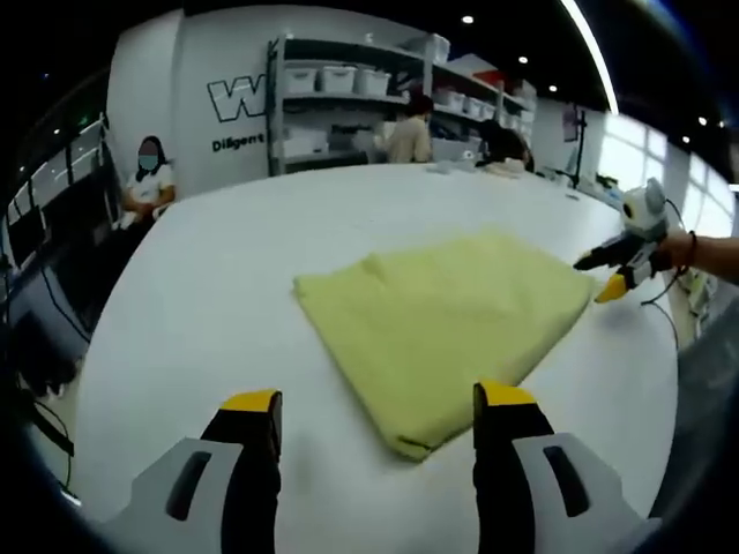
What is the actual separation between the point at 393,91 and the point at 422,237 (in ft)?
9.782

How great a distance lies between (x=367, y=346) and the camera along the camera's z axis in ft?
0.627

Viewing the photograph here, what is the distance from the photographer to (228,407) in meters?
0.077

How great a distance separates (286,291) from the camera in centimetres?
25.8

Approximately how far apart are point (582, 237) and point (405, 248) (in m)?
0.506

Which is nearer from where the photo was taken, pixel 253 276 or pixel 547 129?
pixel 253 276

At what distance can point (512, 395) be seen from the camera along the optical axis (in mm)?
84

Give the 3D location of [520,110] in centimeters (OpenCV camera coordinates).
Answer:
(276.4, -316.2, 325.2)

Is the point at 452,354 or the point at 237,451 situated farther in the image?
the point at 452,354

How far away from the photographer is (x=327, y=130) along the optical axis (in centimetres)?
229.1

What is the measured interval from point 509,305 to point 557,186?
5.169 feet

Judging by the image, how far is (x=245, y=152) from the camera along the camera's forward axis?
6.349 ft

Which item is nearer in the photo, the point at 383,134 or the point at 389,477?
the point at 389,477

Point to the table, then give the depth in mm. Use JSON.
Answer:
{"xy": [231, 277], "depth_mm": 275}

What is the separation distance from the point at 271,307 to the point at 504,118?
4.282 metres

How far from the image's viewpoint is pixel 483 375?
166mm

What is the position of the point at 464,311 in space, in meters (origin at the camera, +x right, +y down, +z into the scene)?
(0.089, 0.034, 0.231)

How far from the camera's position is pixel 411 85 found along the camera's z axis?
2.416 meters
